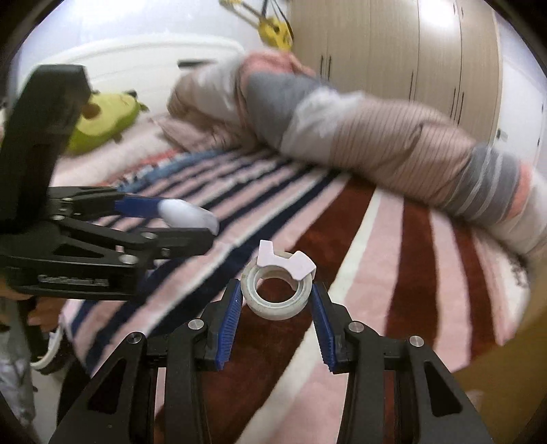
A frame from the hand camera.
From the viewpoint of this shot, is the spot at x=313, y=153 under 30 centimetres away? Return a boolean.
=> false
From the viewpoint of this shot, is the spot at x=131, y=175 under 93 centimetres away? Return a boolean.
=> true
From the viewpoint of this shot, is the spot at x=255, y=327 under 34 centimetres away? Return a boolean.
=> true
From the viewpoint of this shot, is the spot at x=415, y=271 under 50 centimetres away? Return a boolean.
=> true
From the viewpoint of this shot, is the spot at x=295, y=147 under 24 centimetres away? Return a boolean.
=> false
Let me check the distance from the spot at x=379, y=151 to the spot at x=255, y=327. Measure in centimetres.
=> About 44.1 centimetres.
